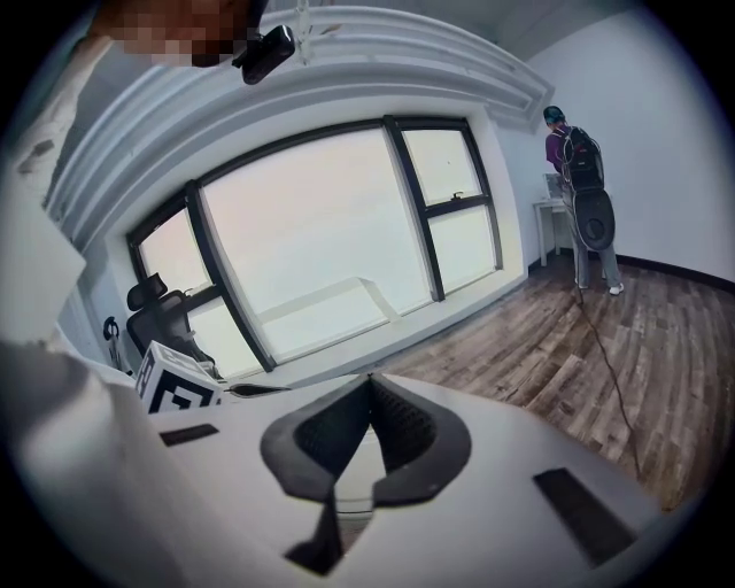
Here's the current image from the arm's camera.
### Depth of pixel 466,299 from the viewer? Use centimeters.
143.4 centimeters or so.

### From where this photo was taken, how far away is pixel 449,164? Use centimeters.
The depth is 136.7 centimeters.

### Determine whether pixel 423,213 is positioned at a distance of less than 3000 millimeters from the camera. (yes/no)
Yes.

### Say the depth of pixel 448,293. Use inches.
The camera is 63.9 inches from pixel 448,293.

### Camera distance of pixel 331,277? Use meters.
Pixel 331,277 sits about 1.372 meters away.

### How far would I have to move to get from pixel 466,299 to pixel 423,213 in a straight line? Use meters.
The distance is about 0.846 meters.

